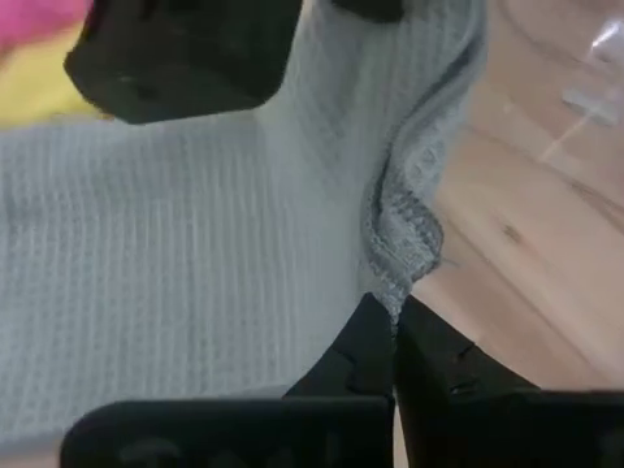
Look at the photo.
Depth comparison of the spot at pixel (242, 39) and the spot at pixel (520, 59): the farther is the spot at pixel (520, 59).
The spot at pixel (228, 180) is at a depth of 0.246 meters.
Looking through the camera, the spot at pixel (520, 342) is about 0.221 meters away.
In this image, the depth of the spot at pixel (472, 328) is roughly 0.224 meters.
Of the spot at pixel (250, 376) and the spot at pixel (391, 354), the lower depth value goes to the spot at pixel (391, 354).
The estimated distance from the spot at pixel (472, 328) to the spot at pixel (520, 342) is 0.027 meters.
